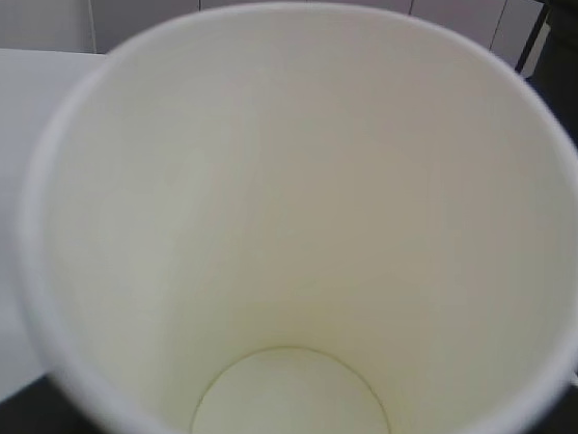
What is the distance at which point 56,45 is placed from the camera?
0.96m

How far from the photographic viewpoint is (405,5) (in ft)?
3.67

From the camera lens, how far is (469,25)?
1163 millimetres

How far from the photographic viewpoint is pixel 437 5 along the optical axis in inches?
44.21

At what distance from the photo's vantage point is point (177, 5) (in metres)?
1.07

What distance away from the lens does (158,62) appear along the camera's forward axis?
0.218ft

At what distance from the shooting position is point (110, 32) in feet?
3.63

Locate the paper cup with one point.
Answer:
(298, 224)
